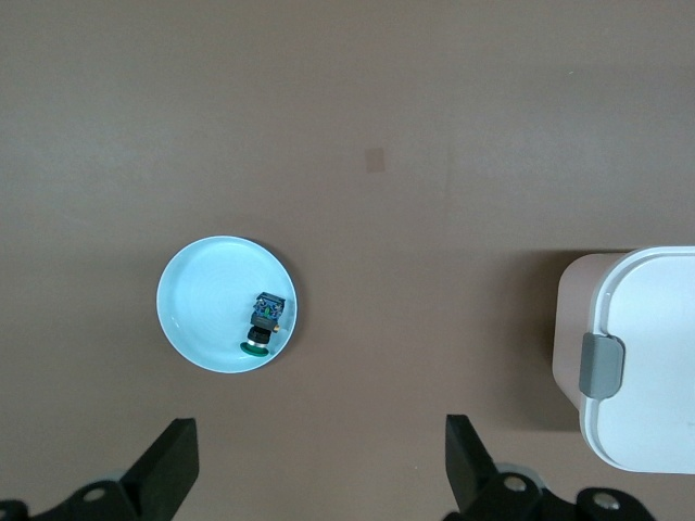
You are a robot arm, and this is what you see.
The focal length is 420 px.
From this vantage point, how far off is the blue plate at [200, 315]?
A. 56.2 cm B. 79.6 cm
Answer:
A
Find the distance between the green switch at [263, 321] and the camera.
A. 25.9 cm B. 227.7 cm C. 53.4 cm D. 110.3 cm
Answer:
C
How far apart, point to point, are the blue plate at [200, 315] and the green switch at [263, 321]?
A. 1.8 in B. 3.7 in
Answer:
B
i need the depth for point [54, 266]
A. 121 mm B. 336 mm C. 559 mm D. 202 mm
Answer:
C
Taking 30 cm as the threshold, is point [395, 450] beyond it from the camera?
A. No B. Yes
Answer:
B
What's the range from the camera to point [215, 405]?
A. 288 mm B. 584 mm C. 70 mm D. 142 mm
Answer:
B
